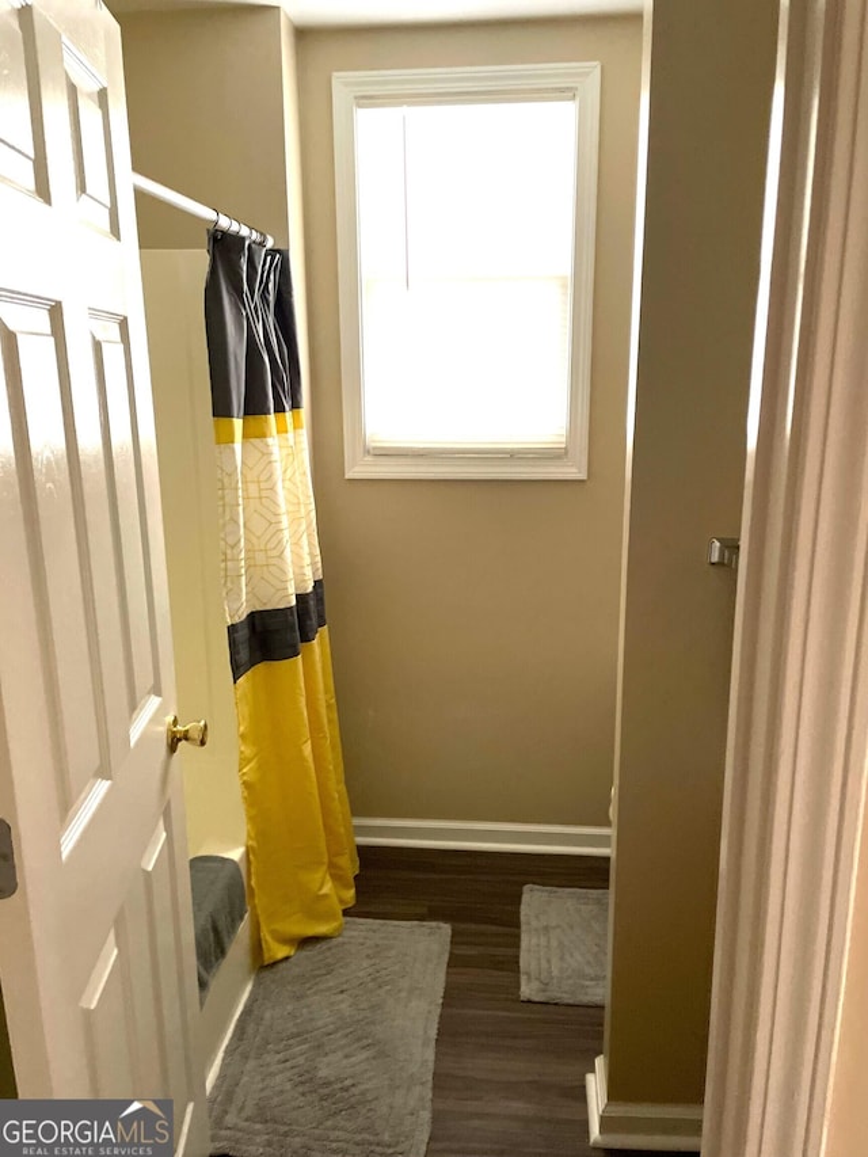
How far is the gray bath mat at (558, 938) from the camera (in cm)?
257.2
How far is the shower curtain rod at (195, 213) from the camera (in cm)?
193.7
